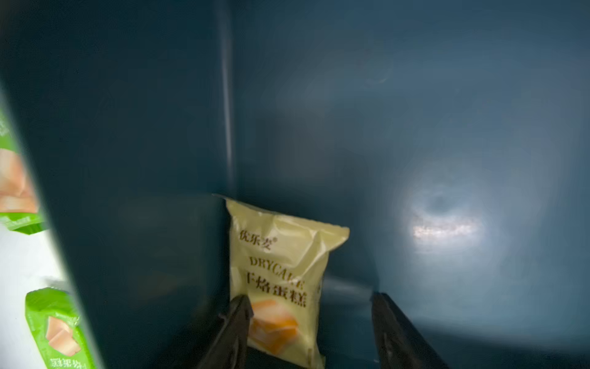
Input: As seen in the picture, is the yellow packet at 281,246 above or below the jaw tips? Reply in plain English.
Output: The yellow packet at 281,246 appears above the jaw tips in the picture.
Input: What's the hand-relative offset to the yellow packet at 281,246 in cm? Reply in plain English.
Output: In the tool frame, the yellow packet at 281,246 is offset from the fingertips by 0.8 centimetres left, 3.3 centimetres up and 0.2 centimetres back.
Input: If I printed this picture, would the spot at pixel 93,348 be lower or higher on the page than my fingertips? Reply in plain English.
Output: The spot at pixel 93,348 is lower in the picture.
